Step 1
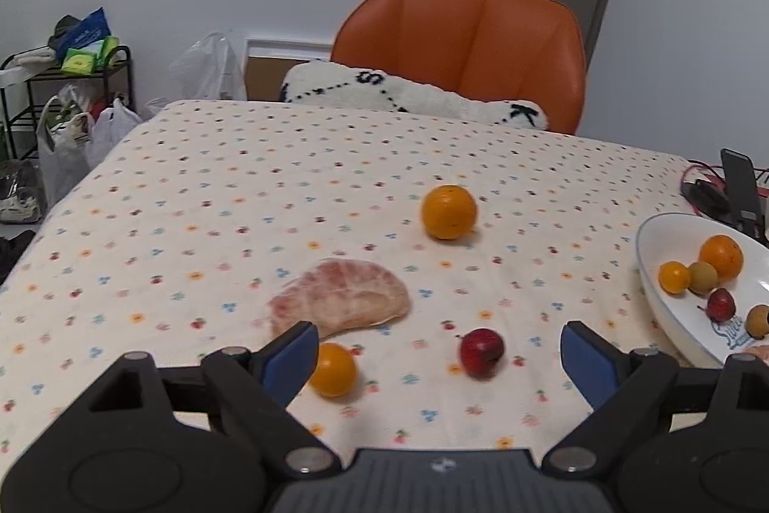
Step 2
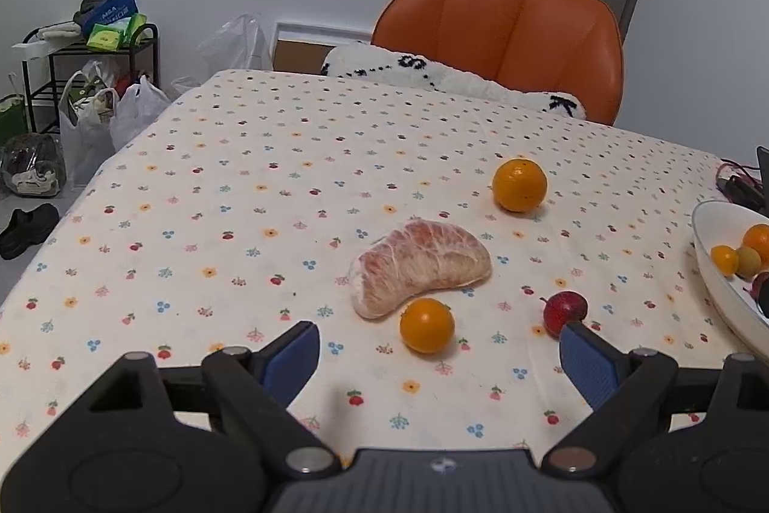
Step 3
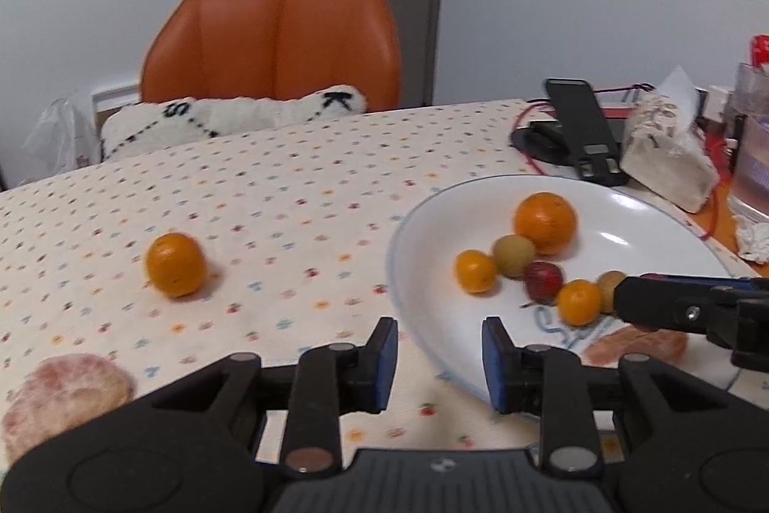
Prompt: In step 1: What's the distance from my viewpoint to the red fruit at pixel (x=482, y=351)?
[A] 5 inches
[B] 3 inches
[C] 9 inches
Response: [C]

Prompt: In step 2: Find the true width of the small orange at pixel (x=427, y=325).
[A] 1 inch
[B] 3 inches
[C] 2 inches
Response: [A]

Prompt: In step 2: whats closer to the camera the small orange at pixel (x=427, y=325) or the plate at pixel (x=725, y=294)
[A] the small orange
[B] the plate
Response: [A]

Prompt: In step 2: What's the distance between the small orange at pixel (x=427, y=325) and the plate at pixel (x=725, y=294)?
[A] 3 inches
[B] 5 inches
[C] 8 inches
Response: [C]

